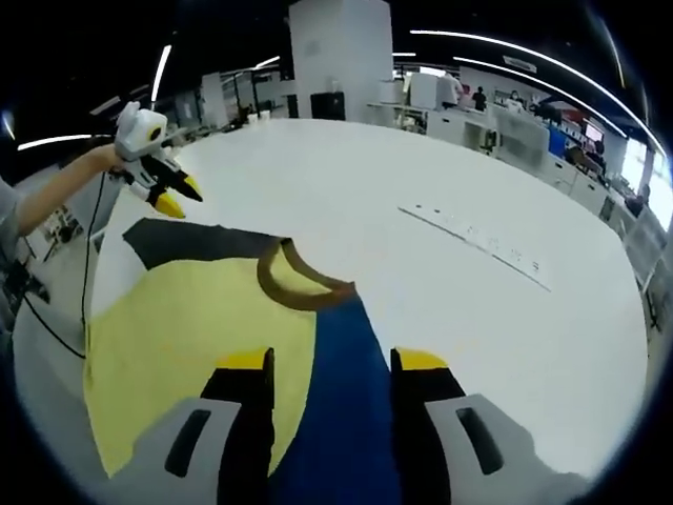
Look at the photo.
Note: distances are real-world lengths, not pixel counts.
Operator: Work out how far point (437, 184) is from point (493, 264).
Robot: Just about 9.5 in.
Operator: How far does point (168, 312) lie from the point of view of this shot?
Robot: Maybe 8.5 in.
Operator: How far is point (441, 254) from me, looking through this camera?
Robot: Point (441, 254) sits about 10.8 in away.
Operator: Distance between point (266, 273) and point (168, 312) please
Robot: Approximately 5.6 in.
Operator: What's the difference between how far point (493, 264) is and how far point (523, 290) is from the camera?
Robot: By about 1.5 in.
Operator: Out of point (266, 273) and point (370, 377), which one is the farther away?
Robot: That would be point (266, 273).
